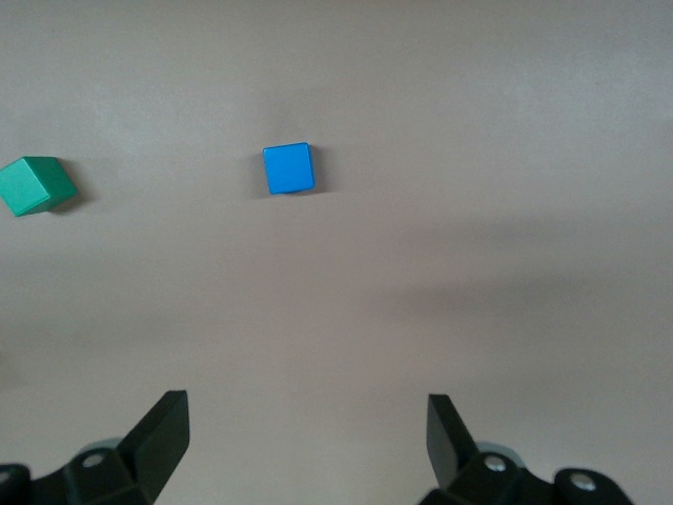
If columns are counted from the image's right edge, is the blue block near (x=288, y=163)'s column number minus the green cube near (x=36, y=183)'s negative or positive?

negative

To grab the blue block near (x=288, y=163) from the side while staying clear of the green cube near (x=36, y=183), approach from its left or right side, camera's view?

right

